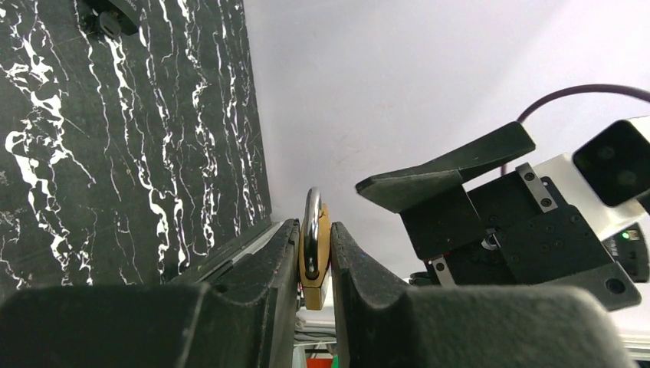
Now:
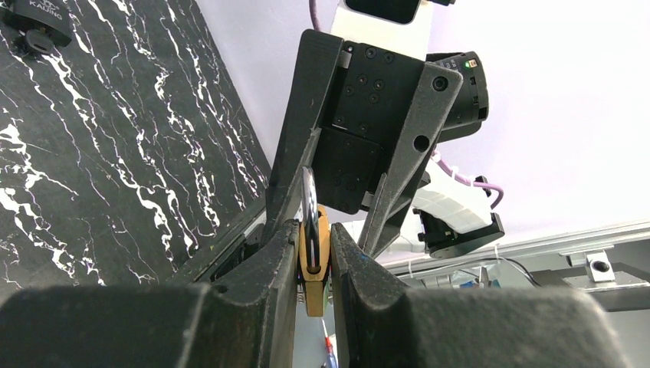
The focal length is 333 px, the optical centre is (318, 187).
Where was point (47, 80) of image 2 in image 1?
[101, 62]
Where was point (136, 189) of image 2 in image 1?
[149, 191]
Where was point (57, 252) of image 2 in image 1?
[57, 239]
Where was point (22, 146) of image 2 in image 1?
[60, 119]
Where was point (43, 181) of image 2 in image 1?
[67, 160]
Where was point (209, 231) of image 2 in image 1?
[203, 250]
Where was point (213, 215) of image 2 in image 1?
[210, 235]
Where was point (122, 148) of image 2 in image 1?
[148, 145]
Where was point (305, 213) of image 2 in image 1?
moved
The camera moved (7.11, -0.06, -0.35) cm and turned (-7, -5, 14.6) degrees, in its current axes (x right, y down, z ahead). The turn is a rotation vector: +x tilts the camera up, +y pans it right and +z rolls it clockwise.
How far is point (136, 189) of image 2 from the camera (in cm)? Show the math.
Match in image 1: (149, 191)
Lens distortion: small
With the camera's turn undone = (149, 191) rotated by (7, 5, -14.6) degrees = (185, 189)
Parallax in x = 185 - 136 = 49 px
Pixels from centre = 185 - 318 = -133 px
Depth = (focal length * move right - pixels from centre * move ahead) / parallax = (333 * 7.11 - (-133) * (-0.35)) / 49 = (2367.63 - 46.55) / 49 = 2321.08 / 49 = 47.4 cm
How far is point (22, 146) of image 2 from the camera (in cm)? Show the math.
Match in image 1: (60, 119)
Lens distortion: small
With the camera's turn undone = (60, 119) rotated by (7, 5, -14.6) degrees = (86, 143)
Parallax in x = 86 - 22 = 64 px
Pixels from centre = 86 - 318 = -232 px
Depth = (focal length * move right - pixels from centre * move ahead) / parallax = (333 * 7.11 - (-232) * (-0.35)) / 64 = (2367.63 - 81.2) / 64 = 2286.43 / 64 = 35.7 cm
